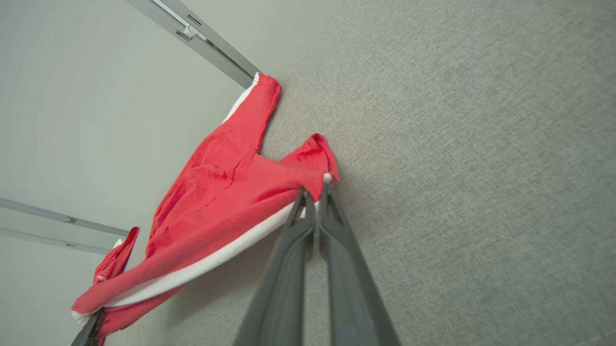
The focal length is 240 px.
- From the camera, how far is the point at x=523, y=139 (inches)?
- 5.0 inches
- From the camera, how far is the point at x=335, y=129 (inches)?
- 8.7 inches
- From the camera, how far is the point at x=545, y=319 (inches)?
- 4.1 inches
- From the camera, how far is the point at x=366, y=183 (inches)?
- 7.1 inches
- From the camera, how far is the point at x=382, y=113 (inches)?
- 7.6 inches
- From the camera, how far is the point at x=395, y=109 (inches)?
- 7.4 inches
